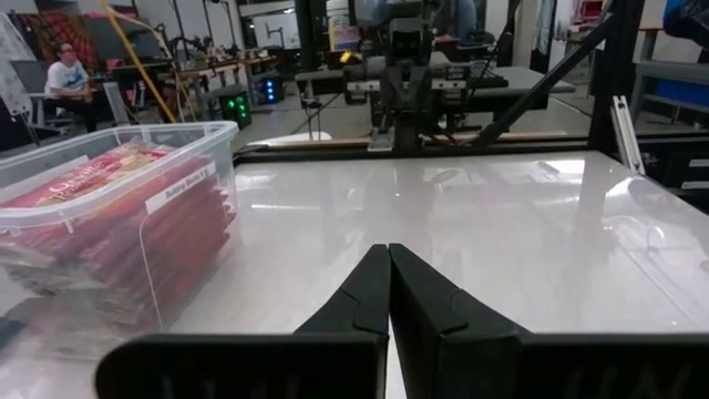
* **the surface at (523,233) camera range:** 44.2 centimeters
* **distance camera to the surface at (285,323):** 33.4 centimeters
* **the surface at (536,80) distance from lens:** 110.3 centimeters
